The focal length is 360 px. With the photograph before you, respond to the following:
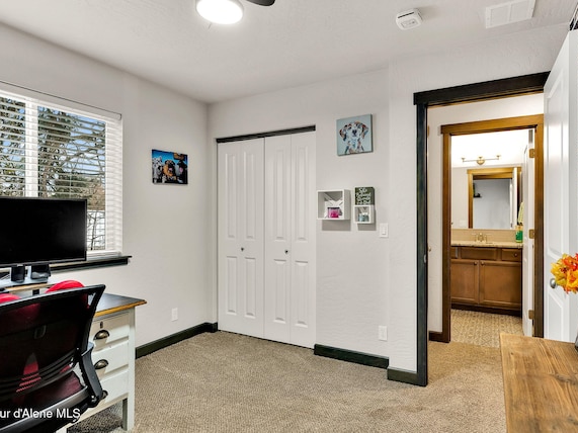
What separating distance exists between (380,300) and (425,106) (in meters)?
1.61

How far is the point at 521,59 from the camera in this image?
2376 millimetres

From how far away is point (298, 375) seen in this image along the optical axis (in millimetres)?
2892

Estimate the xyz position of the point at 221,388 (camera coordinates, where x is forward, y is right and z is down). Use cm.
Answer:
(268, -50, 127)

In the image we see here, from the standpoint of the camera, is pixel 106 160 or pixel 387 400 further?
pixel 106 160

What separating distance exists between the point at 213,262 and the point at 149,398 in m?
1.71

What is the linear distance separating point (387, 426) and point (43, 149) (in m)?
2.99

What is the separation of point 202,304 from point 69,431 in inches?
75.0

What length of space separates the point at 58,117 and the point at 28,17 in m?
0.69

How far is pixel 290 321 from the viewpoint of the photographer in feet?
11.8

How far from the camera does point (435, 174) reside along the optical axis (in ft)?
12.4

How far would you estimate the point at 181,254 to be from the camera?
12.3 feet

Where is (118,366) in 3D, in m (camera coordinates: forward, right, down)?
(2.15, -0.99, 0.88)

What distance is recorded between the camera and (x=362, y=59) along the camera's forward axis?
2.85 meters

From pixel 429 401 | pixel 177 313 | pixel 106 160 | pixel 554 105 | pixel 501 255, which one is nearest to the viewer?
pixel 554 105

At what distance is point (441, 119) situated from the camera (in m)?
3.79

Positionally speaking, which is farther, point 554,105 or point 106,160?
point 106,160

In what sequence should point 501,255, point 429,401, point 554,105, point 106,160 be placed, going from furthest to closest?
point 501,255
point 106,160
point 429,401
point 554,105

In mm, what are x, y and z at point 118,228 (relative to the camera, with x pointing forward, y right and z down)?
(3137, -1450, 100)

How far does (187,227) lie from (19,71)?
1.87 meters

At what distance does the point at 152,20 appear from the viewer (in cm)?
229

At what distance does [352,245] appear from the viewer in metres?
3.19

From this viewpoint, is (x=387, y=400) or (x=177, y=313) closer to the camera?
(x=387, y=400)
